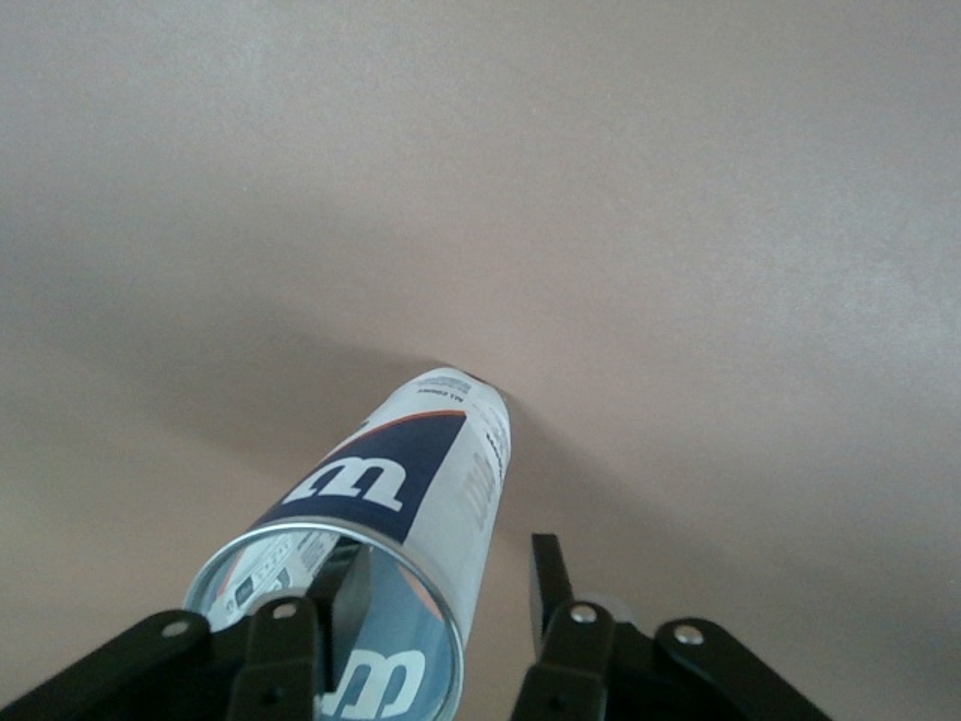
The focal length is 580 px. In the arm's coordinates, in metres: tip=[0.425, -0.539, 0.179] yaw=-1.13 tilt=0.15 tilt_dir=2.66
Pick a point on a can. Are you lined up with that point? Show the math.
Can: pixel (412, 487)
Going straight down, the gripper lands at: (448, 587)
Gap right in the picture ≈ -0.015 m
Gap up in the picture ≈ 0.020 m
Picture right, in the arm's axes = (cos(yaw), sin(yaw)) = (cos(-1.13), sin(-1.13)) = (0.427, -0.904)
Picture up, in the arm's axes = (-sin(yaw), cos(yaw)) = (0.904, 0.427)
Move = gap right · picture right + gap up · picture up = -0.015 · (0.427, -0.904) + 0.020 · (0.904, 0.427) = (0.012, 0.022) m
Target = tip + move = (0.425, -0.539) + (0.012, 0.022) = (0.437, -0.517) m
Length of the move = √(0.012² + 0.022²) = 0.025 m
Lined up (within 0.02 m)? 0.025 ≥ 0.02, so no
